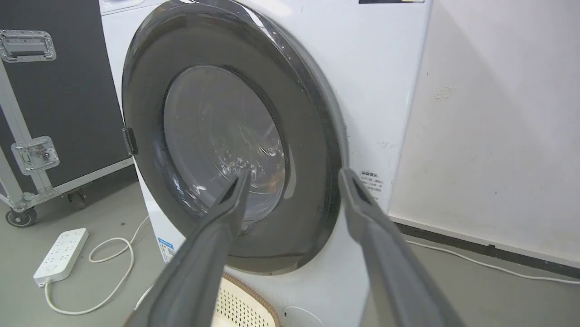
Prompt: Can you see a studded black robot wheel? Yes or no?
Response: no

Prompt: Depth-wise, the door @ (226, 136) or pixel (530, 221): which comes first?
Response: the door @ (226, 136)

